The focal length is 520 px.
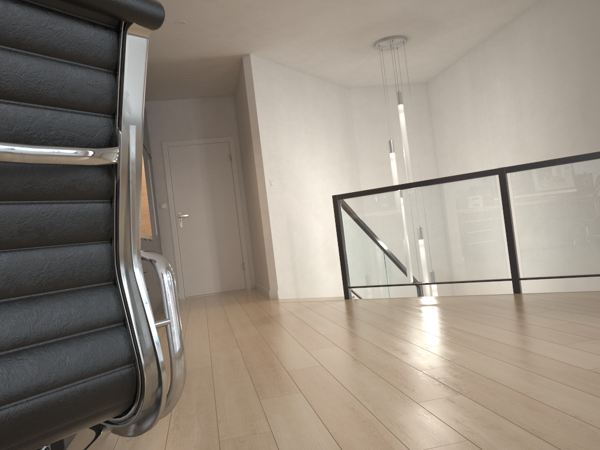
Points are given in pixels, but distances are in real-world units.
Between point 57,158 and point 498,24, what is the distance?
20.0 ft

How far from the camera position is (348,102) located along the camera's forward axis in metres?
7.50

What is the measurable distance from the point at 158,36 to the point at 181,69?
3.21ft

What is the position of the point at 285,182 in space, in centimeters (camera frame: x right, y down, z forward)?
(-17, -49, 597)

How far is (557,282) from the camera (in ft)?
17.8

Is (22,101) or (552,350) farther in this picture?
(552,350)

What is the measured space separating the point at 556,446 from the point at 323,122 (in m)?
5.78

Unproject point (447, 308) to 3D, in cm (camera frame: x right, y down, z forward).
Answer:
(108, 61, 380)

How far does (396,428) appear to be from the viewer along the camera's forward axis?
1690mm

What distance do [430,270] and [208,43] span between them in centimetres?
313

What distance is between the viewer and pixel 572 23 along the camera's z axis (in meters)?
4.80

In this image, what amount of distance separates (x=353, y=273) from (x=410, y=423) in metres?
3.21

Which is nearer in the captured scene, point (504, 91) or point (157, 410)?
point (157, 410)

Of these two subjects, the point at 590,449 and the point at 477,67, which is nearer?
the point at 590,449

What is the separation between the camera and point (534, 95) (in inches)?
215

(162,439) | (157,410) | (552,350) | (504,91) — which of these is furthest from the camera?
(504,91)

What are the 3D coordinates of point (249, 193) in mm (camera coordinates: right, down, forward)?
(-652, -403, 6683)

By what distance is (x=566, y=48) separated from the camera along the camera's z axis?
4.91 meters

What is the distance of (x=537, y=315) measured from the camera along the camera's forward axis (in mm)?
3178

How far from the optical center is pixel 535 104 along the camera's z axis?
5.44 meters

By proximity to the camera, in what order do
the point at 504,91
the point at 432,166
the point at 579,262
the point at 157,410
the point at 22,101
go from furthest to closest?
the point at 432,166
the point at 504,91
the point at 579,262
the point at 157,410
the point at 22,101

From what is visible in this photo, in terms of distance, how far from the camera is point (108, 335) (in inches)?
28.0

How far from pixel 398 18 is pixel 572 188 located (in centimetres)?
248
